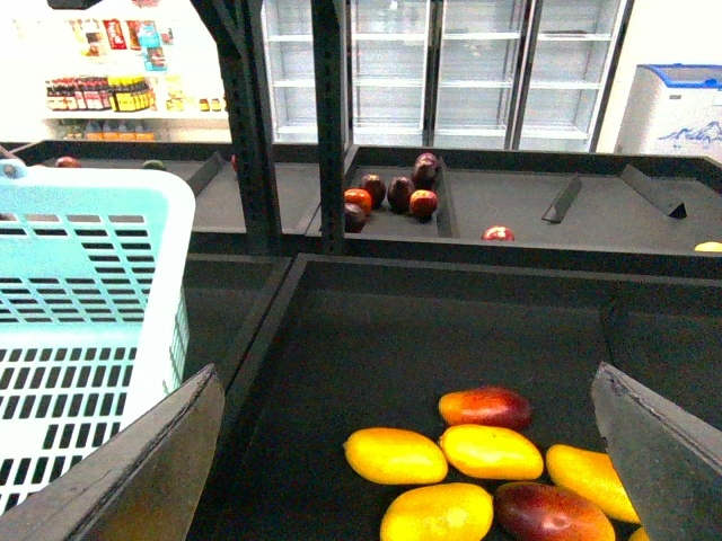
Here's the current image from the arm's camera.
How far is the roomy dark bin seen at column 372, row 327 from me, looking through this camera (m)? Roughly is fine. around 0.79 metres
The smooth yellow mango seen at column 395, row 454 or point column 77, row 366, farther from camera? the smooth yellow mango seen at column 395, row 454
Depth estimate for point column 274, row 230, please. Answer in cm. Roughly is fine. around 92 centimetres
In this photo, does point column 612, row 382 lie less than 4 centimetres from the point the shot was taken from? nope
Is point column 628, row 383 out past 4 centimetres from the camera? yep
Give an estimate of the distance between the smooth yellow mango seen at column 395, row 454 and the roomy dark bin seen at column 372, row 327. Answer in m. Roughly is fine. around 0.30 metres
